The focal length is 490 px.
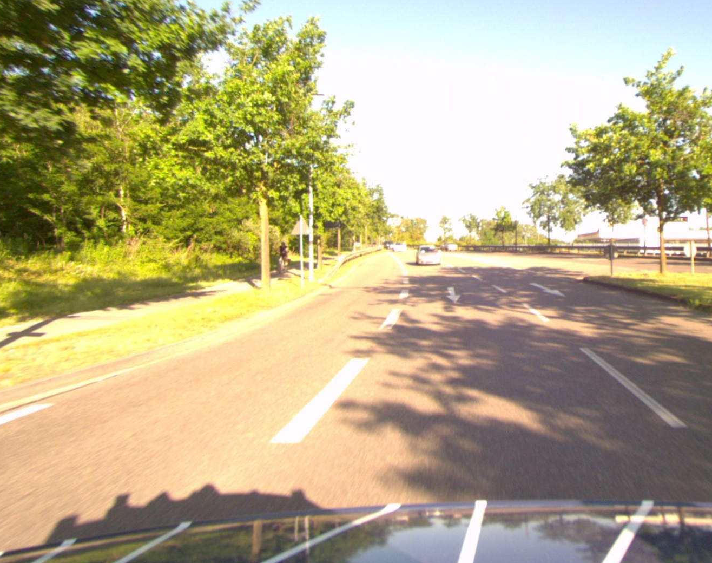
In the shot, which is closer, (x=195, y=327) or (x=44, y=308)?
(x=195, y=327)

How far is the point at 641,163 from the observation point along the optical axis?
1607 centimetres

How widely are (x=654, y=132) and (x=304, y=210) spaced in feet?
59.2

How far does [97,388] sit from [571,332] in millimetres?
7374

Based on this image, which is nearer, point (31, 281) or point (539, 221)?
point (31, 281)

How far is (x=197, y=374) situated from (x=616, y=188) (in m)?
15.5

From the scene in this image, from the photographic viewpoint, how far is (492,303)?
13.7 m

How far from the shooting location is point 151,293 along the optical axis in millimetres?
18968

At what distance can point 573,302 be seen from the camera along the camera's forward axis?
11971 millimetres

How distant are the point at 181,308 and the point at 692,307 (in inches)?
530

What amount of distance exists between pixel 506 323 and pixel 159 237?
2232cm

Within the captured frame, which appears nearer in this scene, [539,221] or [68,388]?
[68,388]

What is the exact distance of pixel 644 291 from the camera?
11996 millimetres

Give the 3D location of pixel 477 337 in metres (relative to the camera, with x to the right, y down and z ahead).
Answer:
(2.28, 1.04, 8.85)

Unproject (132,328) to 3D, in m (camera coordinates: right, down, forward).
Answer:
(-4.39, 0.95, 11.94)

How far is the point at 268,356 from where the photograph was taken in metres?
9.07

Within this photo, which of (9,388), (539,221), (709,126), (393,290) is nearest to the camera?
(9,388)

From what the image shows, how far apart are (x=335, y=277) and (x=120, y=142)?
13.8m

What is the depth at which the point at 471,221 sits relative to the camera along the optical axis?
75.3 m

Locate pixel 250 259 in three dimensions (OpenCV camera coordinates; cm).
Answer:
(-595, -145, 3317)

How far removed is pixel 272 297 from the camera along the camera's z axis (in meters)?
17.0

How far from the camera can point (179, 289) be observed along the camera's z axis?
20.6 meters

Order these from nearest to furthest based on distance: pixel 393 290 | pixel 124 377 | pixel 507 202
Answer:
pixel 124 377 < pixel 393 290 < pixel 507 202
